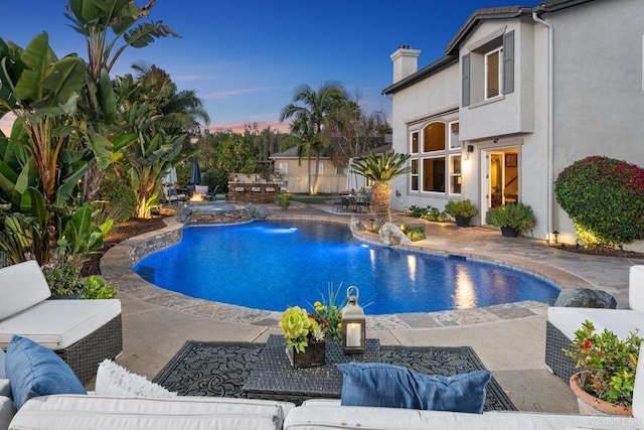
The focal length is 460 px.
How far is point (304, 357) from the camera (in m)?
3.395
